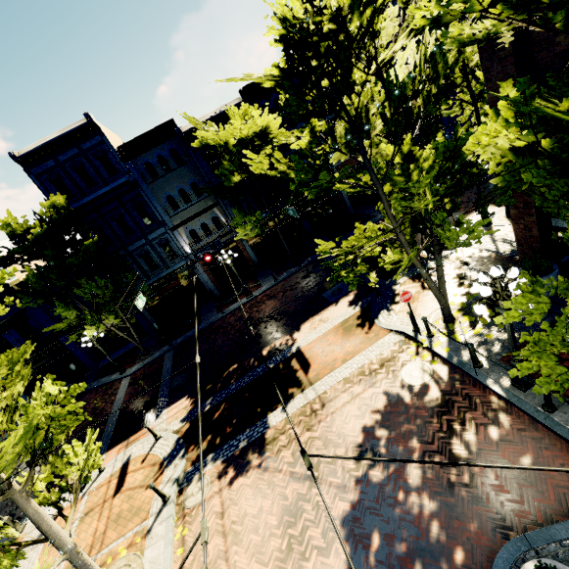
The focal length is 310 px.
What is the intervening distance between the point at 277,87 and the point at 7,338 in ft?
83.3

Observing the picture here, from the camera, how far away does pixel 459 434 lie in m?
7.82

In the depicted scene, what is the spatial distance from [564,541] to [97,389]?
78.6 feet

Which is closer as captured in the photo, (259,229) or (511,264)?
(511,264)

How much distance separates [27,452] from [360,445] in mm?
7973

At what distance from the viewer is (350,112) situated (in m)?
8.44

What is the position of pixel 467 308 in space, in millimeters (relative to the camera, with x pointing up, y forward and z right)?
(-880, 11027, 6590)

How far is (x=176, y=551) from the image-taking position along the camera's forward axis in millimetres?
8965

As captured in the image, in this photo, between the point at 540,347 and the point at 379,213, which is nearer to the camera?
the point at 540,347

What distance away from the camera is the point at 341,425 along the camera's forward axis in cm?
976

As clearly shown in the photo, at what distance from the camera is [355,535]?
7.13 meters

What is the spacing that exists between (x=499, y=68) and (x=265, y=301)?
51.4 ft

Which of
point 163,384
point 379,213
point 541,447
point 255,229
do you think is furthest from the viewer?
point 379,213

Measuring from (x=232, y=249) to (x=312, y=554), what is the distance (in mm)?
20516

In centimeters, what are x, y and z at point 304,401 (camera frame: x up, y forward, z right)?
(-425, 1139, 73)

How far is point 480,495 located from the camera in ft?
21.6

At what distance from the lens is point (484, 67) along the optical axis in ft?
26.8

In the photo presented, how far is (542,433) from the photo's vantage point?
6959 millimetres

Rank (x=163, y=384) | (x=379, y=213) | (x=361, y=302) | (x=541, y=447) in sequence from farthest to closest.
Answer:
(x=379, y=213) → (x=163, y=384) → (x=361, y=302) → (x=541, y=447)

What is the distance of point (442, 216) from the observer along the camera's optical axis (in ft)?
24.5

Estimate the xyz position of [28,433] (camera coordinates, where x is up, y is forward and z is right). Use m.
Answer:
(-2.93, 6.34, -5.02)

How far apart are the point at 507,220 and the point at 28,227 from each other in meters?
26.2

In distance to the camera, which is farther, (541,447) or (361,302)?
(361,302)
